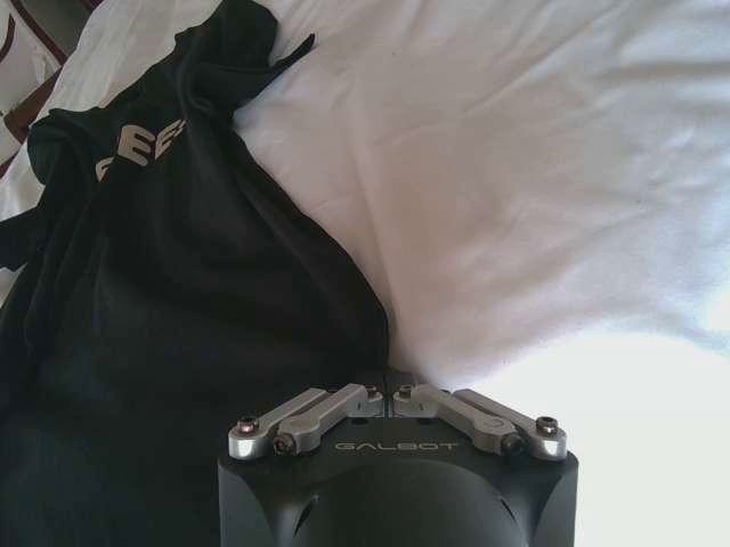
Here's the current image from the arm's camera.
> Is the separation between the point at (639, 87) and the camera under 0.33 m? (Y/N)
Y
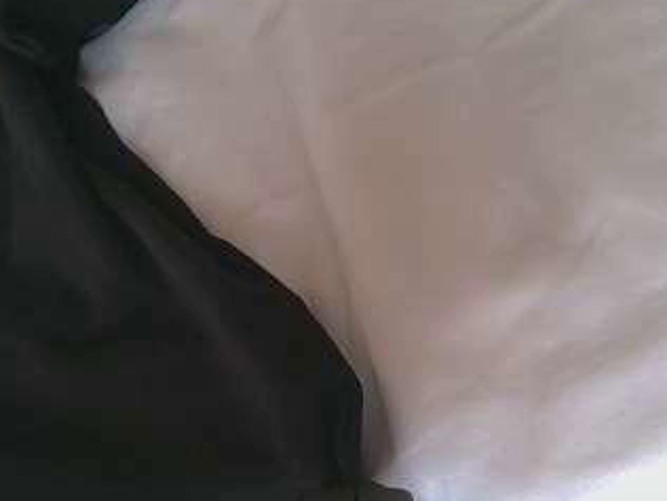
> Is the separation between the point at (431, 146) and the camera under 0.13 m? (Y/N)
N
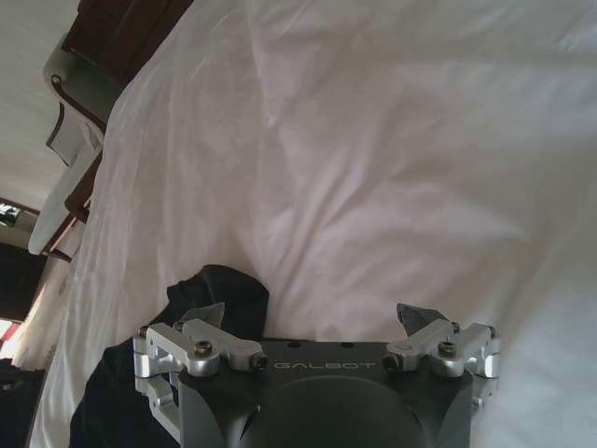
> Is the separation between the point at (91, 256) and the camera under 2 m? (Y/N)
Y
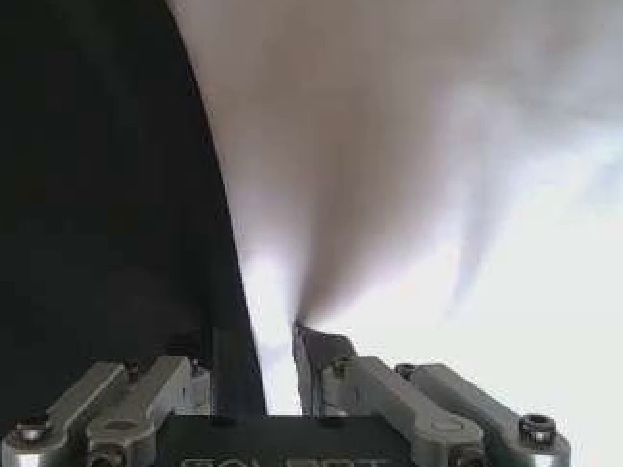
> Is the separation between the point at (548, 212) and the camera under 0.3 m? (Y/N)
Y
